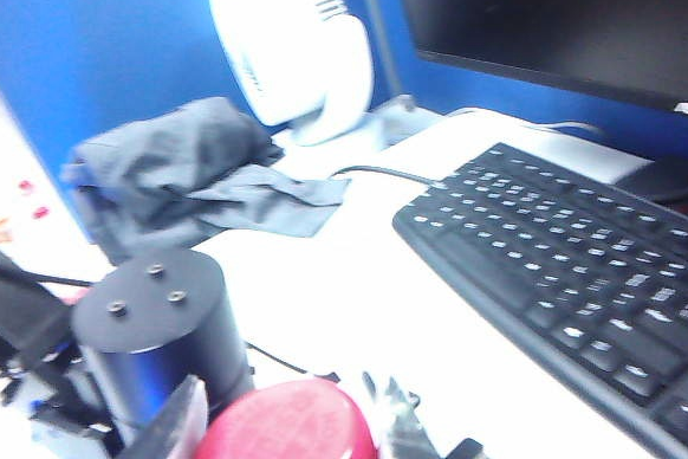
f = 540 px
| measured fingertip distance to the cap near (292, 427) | 0.4 inches |
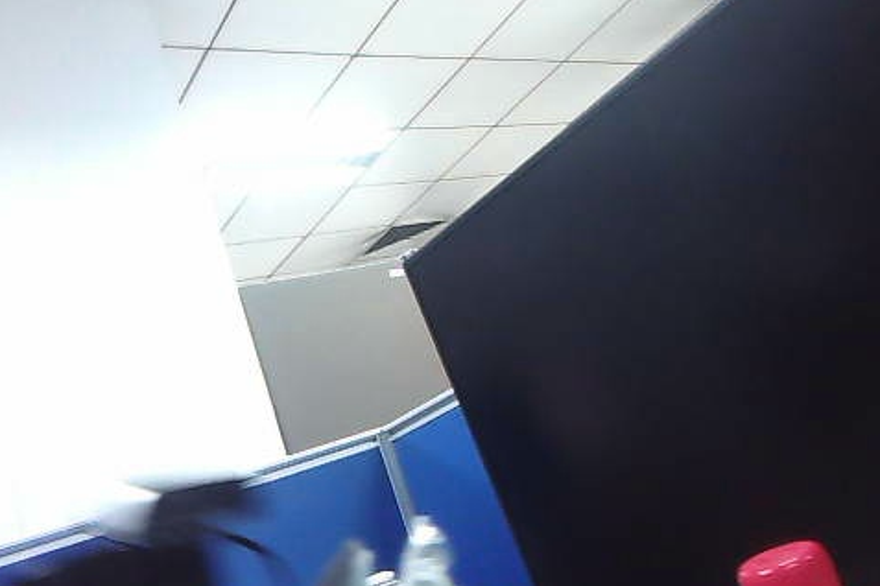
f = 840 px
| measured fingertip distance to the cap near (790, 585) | 7.6 inches |
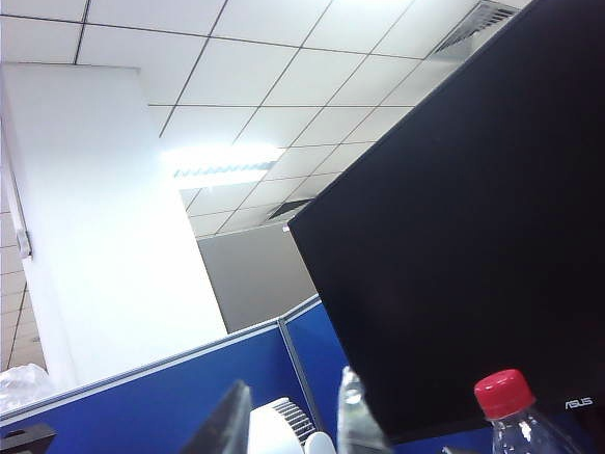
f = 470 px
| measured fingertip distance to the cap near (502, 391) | 7.3 inches |
